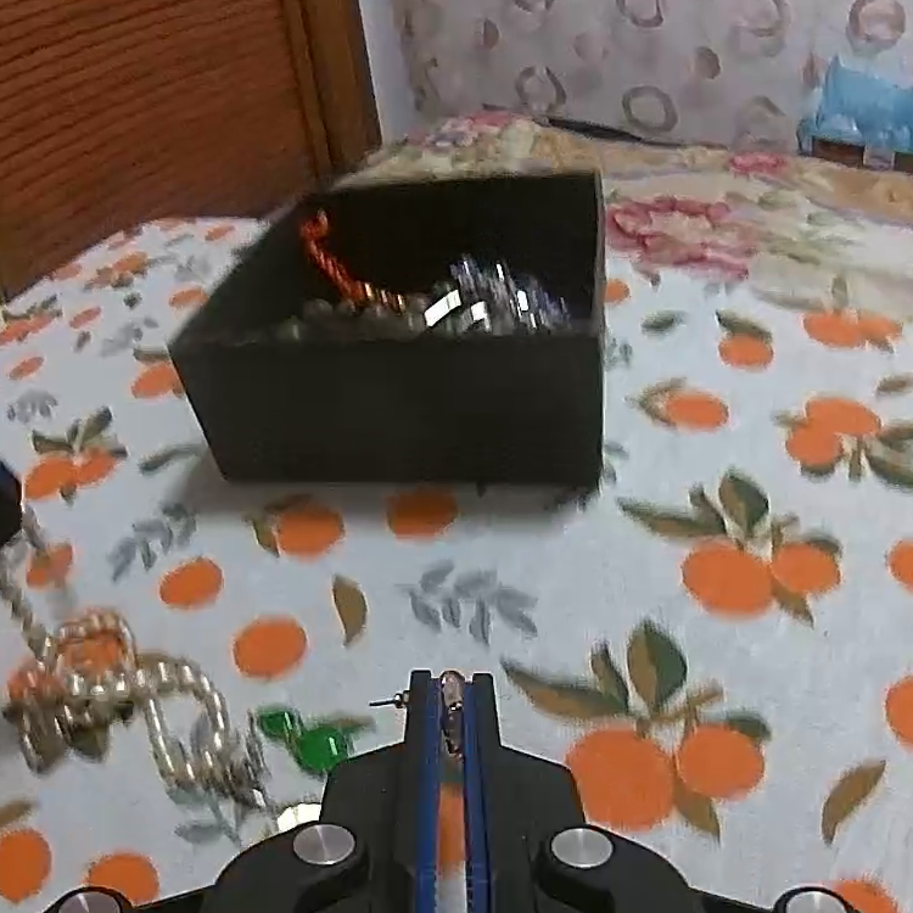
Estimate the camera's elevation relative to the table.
roughly 15.5 cm
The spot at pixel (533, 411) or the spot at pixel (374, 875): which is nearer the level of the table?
the spot at pixel (533, 411)
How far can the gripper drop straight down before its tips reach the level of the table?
roughly 4.0 cm
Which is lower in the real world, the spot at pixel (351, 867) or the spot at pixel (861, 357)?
the spot at pixel (861, 357)
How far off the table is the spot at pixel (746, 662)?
roughly 0.0 cm
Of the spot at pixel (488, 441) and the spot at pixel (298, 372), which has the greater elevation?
the spot at pixel (298, 372)
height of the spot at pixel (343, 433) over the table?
roughly 2.1 cm
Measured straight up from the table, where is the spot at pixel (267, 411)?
roughly 3.1 cm
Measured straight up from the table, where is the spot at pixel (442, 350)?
roughly 5.0 cm
